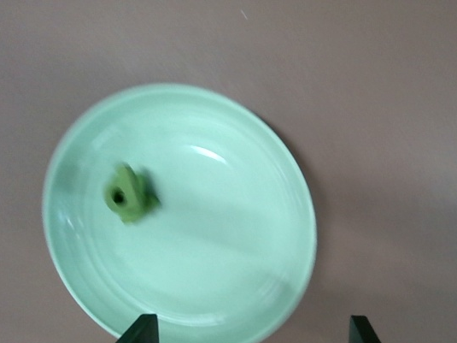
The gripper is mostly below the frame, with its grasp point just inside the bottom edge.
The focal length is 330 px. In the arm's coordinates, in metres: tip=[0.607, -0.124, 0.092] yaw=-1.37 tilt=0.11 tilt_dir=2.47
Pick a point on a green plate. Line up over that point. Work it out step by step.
Green plate: at (281, 274)
Spot straight below the gripper: (271, 271)
Offset right in the image ≈ 0.008 m
Offset up in the image ≈ -0.001 m
Image right, in the arm's axes = (cos(yaw), sin(yaw)) = (cos(-1.37), sin(-1.37)) = (0.199, -0.980)
Image up, in the arm's axes = (-sin(yaw), cos(yaw)) = (0.980, 0.199)
Move = offset right × image right + offset up × image up = 0.008 × (0.199, -0.980) + (-0.001) × (0.980, 0.199) = (0.001, -0.008) m
New position = tip + move = (0.607, -0.124) + (0.001, -0.008) = (0.608, -0.132) m
Distance to move = √(0.001² + (-0.008)²) = 0.008 m
Already lined up (within 0.02 m)? 0.008 < 0.02, so yes
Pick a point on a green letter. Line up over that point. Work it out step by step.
Green letter: at (126, 193)
Spot straight below the gripper: (271, 271)
Offset right in the image ≈ -0.097 m
Offset up in the image ≈ 0.064 m
Image right, in the arm's axes = (cos(yaw), sin(yaw)) = (cos(-1.37), sin(-1.37)) = (0.199, -0.980)
Image up, in the arm's axes = (-sin(yaw), cos(yaw)) = (0.980, 0.199)
Move = offset right × image right + offset up × image up = -0.097 × (0.199, -0.980) + 0.064 × (0.980, 0.199) = (0.043, 0.108) m
New position = tip + move = (0.607, -0.124) + (0.043, 0.108) = (0.650, -0.016) m
Distance to move = √(0.043² + 0.108²) = 0.116 m
Already lined up (within 0.02 m)? 0.116 ≥ 0.02, so no
